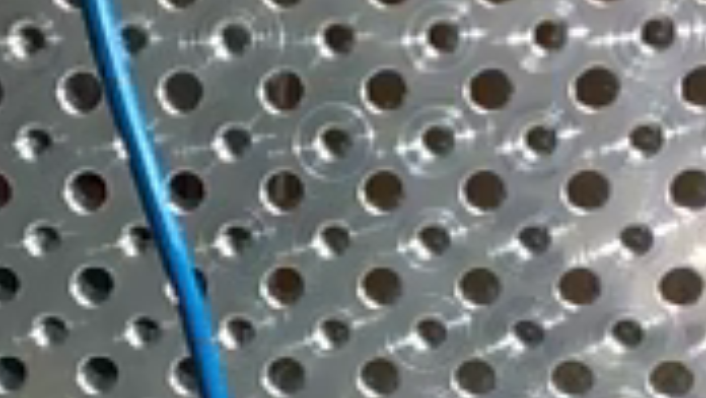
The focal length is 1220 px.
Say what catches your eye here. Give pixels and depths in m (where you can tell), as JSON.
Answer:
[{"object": "perforated table", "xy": [699, 225], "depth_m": 0.252}, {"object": "blue cable", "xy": [152, 168]}]

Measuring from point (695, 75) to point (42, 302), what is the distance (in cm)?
13.9

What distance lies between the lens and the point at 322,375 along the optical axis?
25.8 cm

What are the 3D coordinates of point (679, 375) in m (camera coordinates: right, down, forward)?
(0.069, 0.037, 0.262)

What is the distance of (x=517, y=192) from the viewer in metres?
0.25

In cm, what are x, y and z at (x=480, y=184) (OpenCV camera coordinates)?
(2.6, -0.3, 25.2)

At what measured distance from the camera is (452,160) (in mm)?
248

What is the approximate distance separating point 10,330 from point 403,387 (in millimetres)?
85

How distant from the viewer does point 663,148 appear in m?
0.25

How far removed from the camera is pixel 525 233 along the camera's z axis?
0.26 m

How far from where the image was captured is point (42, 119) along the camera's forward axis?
0.24m

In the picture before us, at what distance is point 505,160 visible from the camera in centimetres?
24.8

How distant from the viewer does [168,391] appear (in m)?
0.26

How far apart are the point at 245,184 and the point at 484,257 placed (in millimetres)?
51

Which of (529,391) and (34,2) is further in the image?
(529,391)

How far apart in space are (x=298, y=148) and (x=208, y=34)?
2.8cm
